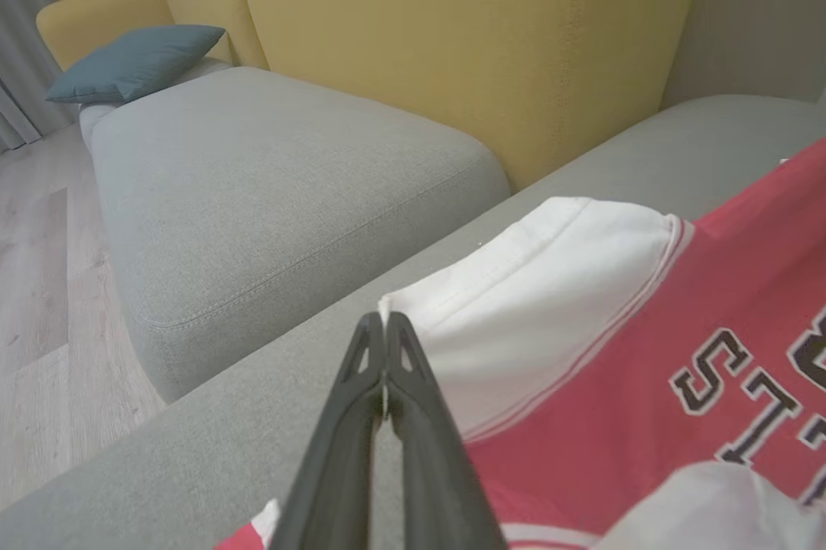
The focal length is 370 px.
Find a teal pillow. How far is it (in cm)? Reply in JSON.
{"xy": [138, 56], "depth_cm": 115.9}
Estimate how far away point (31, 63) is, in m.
2.368
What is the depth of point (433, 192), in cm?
49.9
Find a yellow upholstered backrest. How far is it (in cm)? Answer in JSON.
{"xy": [467, 76], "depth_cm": 58.0}
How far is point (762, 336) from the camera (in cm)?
20.9
